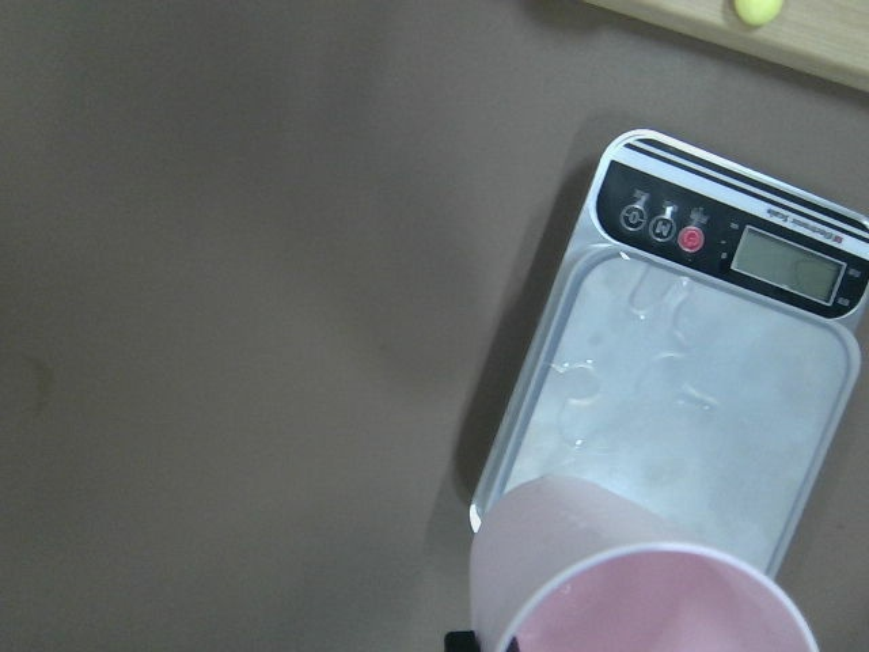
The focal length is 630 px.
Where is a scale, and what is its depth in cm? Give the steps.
Pixel: (689, 374)
Opposite edges: (540, 322), (832, 431)
Span in pixels = √((832 − 540)² + (431 − 322)²) = 312 px
Real span ≈ 14.5 cm
Distance = focal length × real span / span in pixels = 630 × 14.5 / 312 = 29.3 cm
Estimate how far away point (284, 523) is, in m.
0.310
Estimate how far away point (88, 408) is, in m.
0.296
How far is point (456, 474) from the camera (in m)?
0.315
